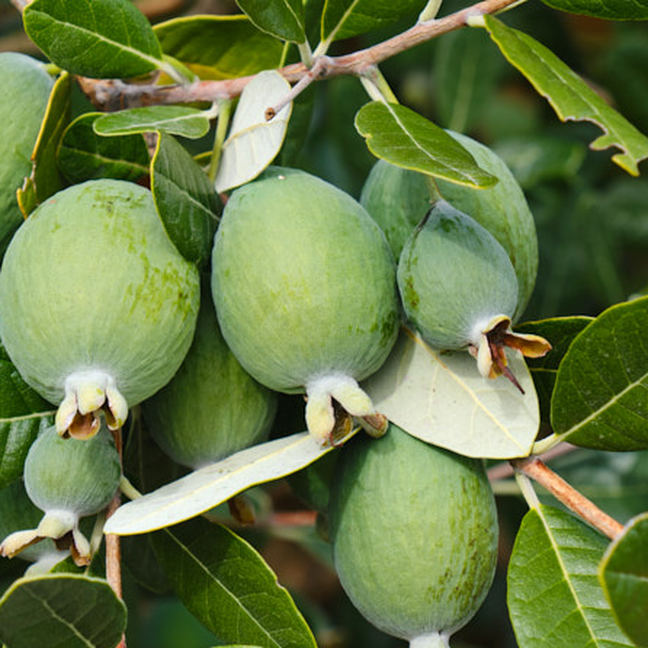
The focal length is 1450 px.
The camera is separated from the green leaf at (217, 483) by 30.4 centimetres.
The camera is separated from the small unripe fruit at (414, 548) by 30.1 centimetres.
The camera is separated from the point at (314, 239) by 29.8 centimetres.
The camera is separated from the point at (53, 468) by 29.8 centimetres.
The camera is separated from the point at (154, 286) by 29.5 centimetres.
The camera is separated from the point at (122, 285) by 29.1 centimetres.
